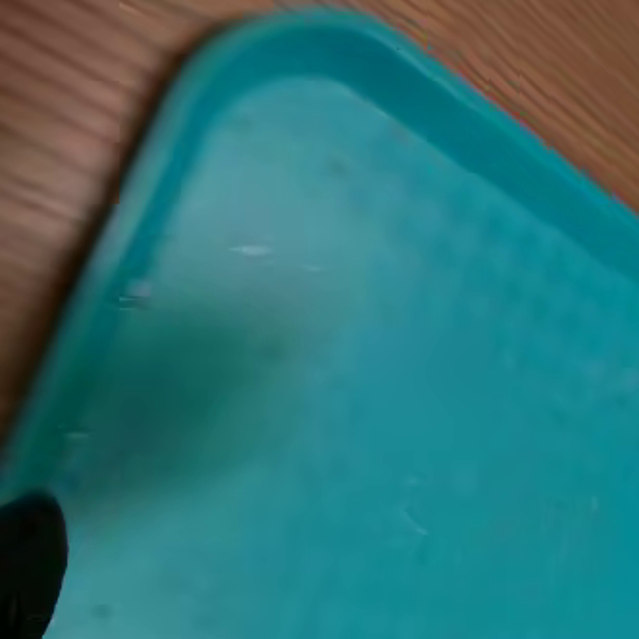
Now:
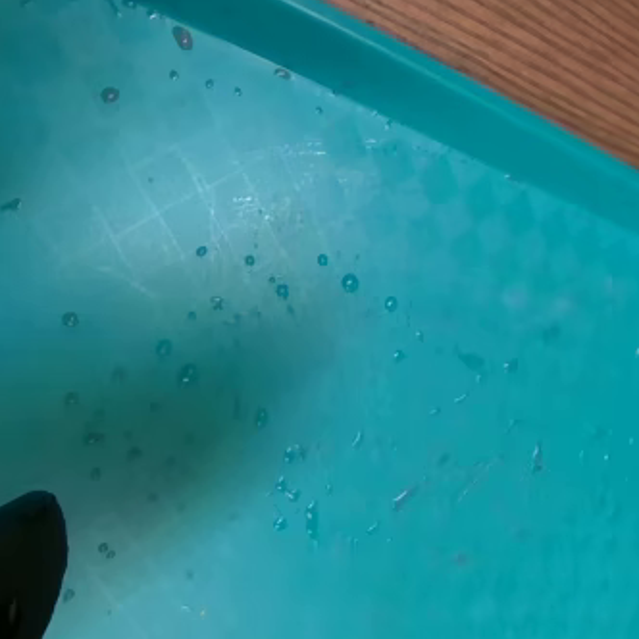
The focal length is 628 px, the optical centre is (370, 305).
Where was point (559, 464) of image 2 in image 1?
[611, 514]
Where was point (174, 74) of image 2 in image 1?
[391, 160]
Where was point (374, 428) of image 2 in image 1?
[481, 462]
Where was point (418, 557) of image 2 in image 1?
[496, 579]
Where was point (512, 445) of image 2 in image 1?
[579, 492]
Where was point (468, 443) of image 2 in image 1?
[547, 486]
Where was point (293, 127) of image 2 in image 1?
[464, 211]
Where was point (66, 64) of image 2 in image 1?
[321, 144]
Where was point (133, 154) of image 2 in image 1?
[353, 218]
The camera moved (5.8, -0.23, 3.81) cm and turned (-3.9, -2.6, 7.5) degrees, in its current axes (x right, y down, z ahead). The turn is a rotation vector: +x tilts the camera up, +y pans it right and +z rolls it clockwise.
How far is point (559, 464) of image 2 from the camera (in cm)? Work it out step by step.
Same point in image 1: (611, 514)
Lens distortion: small
Corrected for the turn = (611, 514) rotated by (3.9, 2.6, -7.5) degrees = (662, 436)
Shift in x = 662 - 559 = 103 px
Pixels from centre = 662 - 370 = 292 px
Depth = (focal length * move right - pixels from centre * move ahead) / shift = (628 * 5.8 - 292 * 3.81) / 103 = (3642.4 - 1112.52) / 103 = 2529.88 / 103 = 24.6 cm
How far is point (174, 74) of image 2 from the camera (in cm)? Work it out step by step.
Same point in image 1: (391, 160)
Lens distortion: small
Corrected for the turn = (391, 160) rotated by (3.9, 2.6, -7.5) degrees = (398, 111)
Shift in x = 398 - 174 = 224 px
Pixels from centre = 398 - 370 = 28 px
Depth = (focal length * move right - pixels from centre * move ahead) / shift = (628 * 5.8 - 28 * 3.81) / 224 = (3642.4 - 106.68) / 224 = 3535.72 / 224 = 15.8 cm
